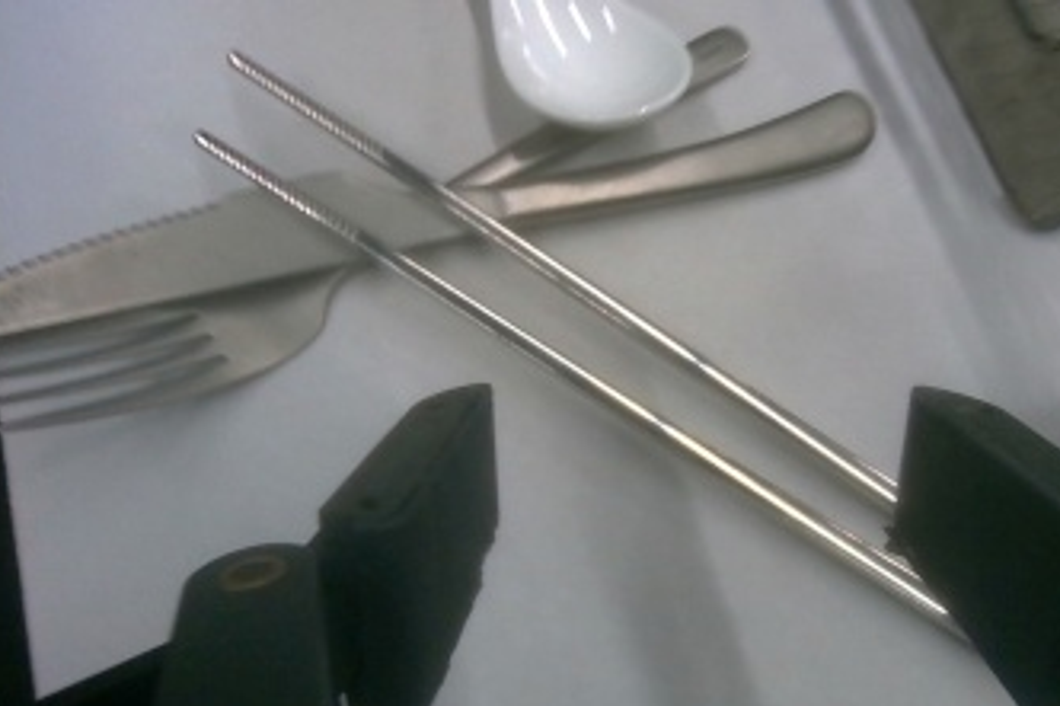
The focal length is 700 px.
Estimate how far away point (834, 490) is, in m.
0.166
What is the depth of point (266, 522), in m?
0.145
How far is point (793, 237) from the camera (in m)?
0.183
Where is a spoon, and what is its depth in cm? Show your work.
Pixel: (595, 62)
Opposite edges: (502, 65), (691, 65)
Size in the image = 691 - 502 = 189 px
Physical size ≈ 4.7 cm
Depth = focal length · physical size / size in the image = 700 · 4.7 / 189 = 17.4 cm
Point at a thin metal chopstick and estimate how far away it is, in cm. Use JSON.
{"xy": [863, 554], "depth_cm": 16.3}
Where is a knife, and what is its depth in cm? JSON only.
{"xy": [205, 250], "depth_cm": 14.8}
